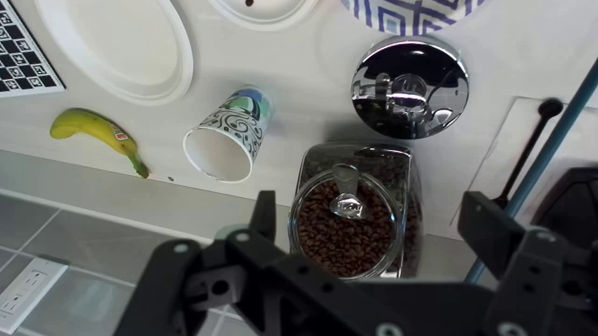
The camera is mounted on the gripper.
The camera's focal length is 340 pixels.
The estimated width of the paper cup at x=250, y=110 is seventy-four millimetres.
